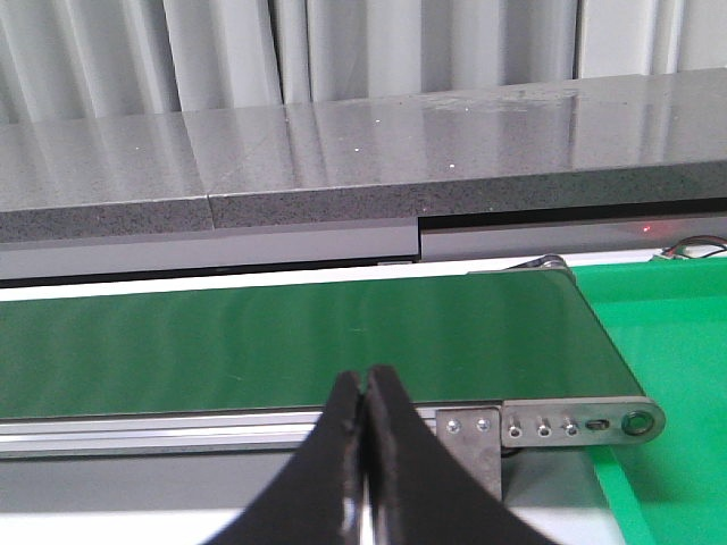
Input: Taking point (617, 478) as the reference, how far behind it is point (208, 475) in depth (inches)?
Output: 2.7 in.
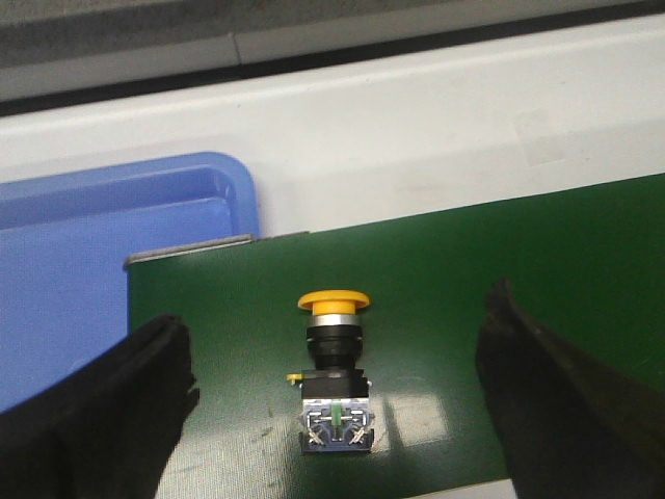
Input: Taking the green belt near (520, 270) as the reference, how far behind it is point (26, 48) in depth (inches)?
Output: 2.6 in.
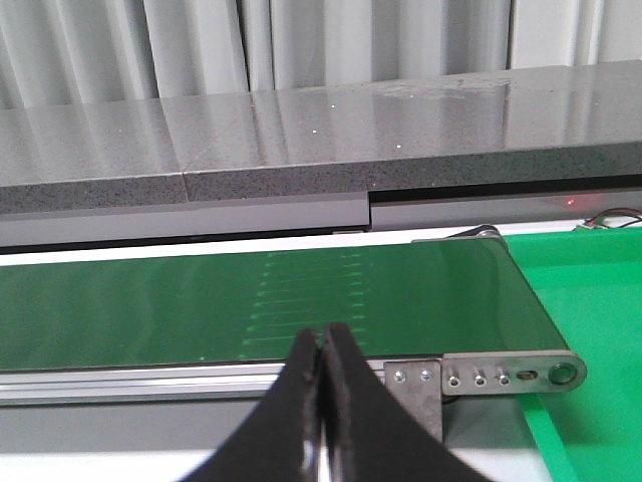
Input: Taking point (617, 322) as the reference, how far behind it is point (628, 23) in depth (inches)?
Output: 22.3 in.
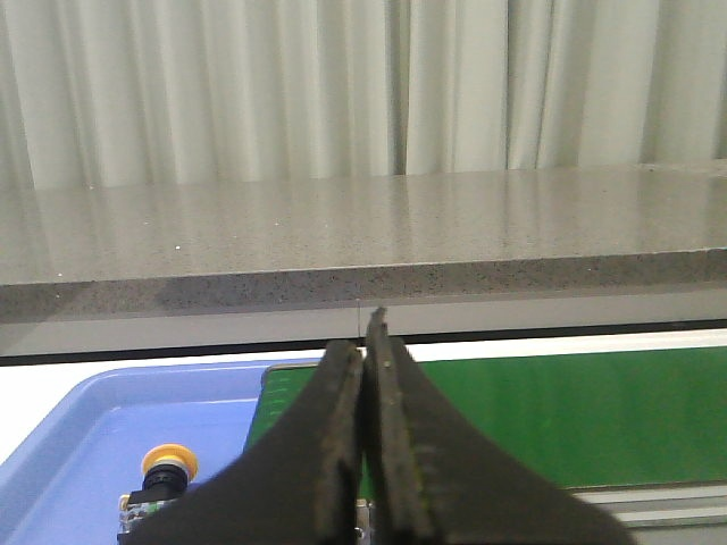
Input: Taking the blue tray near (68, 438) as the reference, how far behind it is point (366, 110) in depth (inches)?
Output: 23.1 in.
